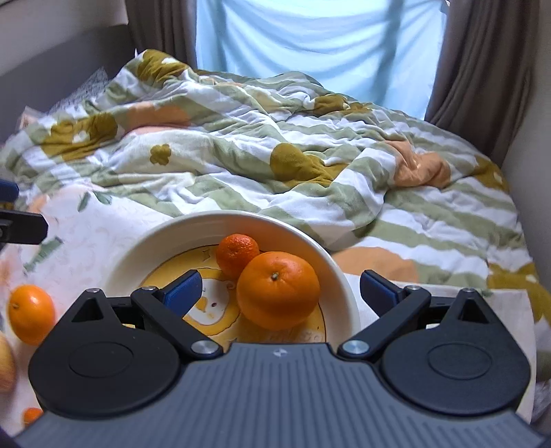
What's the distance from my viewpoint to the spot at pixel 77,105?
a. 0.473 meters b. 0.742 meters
b.
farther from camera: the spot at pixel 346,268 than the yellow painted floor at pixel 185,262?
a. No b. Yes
b.
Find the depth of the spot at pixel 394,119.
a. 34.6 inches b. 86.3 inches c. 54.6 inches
a.
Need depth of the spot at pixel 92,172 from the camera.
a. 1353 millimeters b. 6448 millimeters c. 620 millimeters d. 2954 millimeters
c.
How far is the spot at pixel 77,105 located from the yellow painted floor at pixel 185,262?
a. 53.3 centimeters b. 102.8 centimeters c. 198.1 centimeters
b.
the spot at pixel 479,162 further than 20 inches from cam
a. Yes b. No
a.
